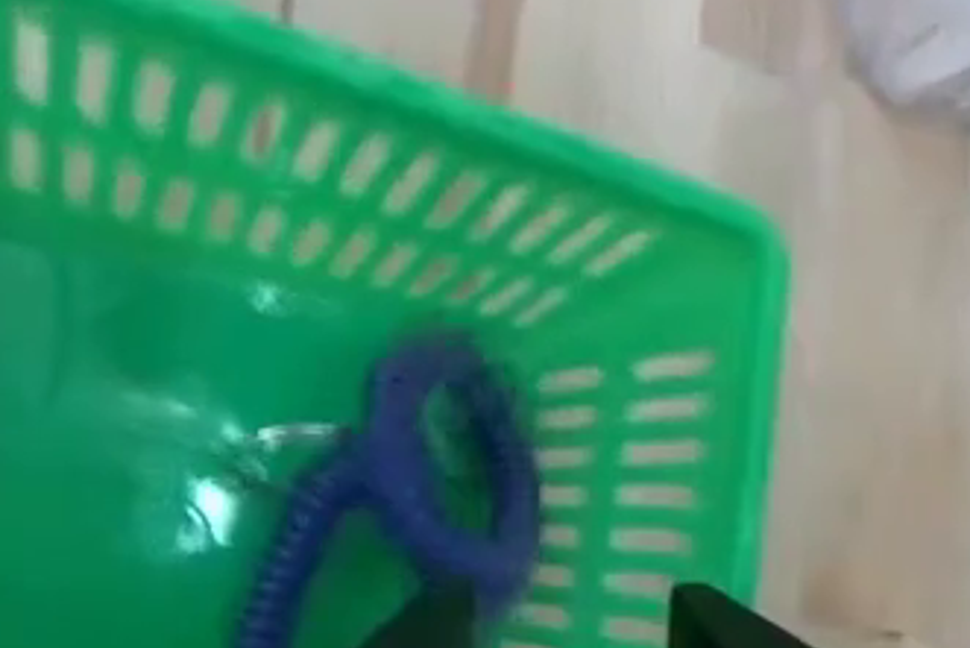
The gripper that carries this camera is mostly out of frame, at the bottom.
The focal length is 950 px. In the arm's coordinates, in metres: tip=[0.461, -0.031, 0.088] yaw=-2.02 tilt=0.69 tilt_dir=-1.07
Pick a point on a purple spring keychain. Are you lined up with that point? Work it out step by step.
Purple spring keychain: pixel (405, 505)
Where the gripper would land if it went straight down: (393, 627)
Gap right in the picture ≈ -0.003 m
Gap up in the picture ≈ 0.020 m
Picture right, in the arm's axes = (cos(yaw), sin(yaw)) = (cos(-2.02), sin(-2.02)) = (-0.434, -0.901)
Picture up, in the arm's axes = (-sin(yaw), cos(yaw)) = (0.901, -0.434)
Move = gap right × picture right + gap up × picture up = -0.003 × (-0.434, -0.901) + 0.020 × (0.901, -0.434) = (0.019, -0.006) m
Target = tip + move = (0.461, -0.031) + (0.019, -0.006) = (0.480, -0.037) m
Length of the move = √(0.019² + (-0.006)²) = 0.01992 m
Lined up (within 0.02 m)? 0.01992 < 0.02, so yes
